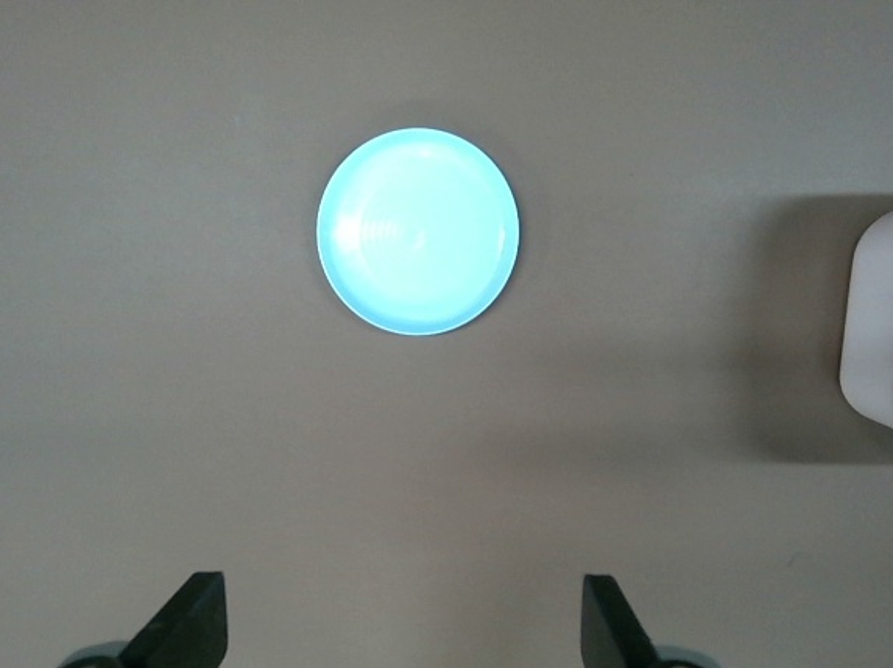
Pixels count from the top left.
Along the camera's viewing axis, the light blue plate seen at x=416, y=210 is 56.4 centimeters out.
Width-wise, the light blue plate seen at x=416, y=210 comes in at 18.5 centimeters.
